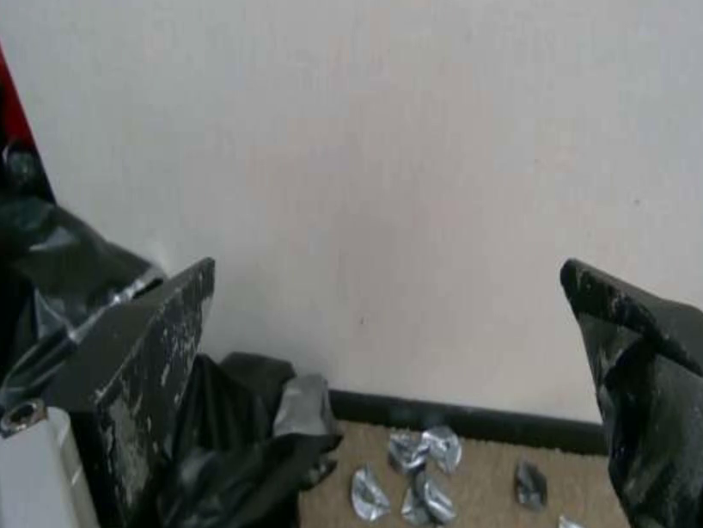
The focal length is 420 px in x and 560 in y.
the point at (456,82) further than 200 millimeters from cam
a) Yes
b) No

a)

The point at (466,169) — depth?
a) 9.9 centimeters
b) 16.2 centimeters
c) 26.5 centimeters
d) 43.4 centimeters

d)

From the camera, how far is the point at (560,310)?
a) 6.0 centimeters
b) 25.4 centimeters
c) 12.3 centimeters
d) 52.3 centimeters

d)

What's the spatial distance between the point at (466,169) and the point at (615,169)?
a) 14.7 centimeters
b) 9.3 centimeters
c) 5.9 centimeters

a)

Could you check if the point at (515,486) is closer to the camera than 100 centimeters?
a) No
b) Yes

b)

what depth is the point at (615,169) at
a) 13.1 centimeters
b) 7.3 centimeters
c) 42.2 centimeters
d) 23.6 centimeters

c)

